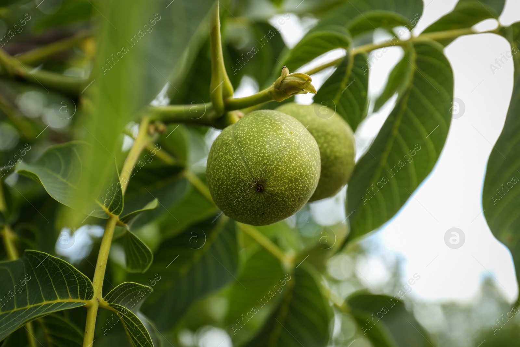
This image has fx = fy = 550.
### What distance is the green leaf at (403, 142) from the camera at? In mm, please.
About 247 mm.

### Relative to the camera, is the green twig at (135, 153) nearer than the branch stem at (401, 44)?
Yes.

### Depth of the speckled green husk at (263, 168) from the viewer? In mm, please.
About 196 mm.

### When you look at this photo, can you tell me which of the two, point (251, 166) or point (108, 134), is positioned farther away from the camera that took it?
Point (251, 166).

